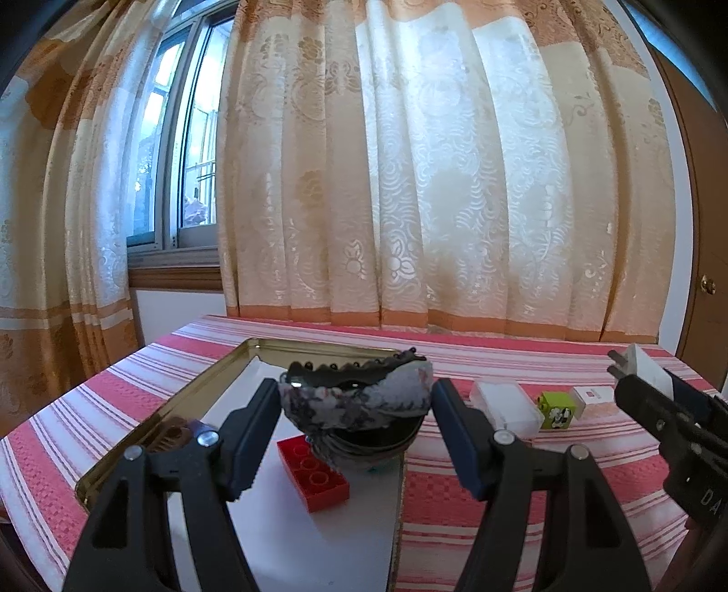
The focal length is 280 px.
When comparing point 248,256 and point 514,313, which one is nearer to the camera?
point 514,313

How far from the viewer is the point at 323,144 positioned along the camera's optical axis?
443 mm

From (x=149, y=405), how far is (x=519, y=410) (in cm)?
40.0

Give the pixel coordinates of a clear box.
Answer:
(503, 405)

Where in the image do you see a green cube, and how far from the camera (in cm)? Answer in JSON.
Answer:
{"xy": [555, 410], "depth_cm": 22.4}

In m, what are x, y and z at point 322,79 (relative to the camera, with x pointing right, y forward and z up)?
(-0.065, 0.392, 0.442)

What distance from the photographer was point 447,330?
0.512 meters

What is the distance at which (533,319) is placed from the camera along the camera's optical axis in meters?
0.474

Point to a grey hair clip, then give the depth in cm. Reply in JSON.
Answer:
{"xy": [360, 401], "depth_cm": 10.2}

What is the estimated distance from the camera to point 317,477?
167 mm

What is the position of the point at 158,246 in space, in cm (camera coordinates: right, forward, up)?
(-61.7, 68.9, 20.5)

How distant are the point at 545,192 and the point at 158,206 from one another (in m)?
0.995

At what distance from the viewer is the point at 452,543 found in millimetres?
130

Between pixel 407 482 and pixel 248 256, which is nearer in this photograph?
pixel 407 482

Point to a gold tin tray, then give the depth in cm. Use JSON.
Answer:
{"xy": [182, 410], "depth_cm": 20.6}

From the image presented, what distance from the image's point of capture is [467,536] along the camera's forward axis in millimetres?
134

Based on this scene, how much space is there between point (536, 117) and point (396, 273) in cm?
41.9

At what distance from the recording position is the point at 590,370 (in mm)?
339

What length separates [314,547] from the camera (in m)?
0.128

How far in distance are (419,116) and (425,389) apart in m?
0.522

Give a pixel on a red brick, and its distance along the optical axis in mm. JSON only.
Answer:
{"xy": [314, 474], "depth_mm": 169}

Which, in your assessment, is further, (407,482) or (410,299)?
(410,299)
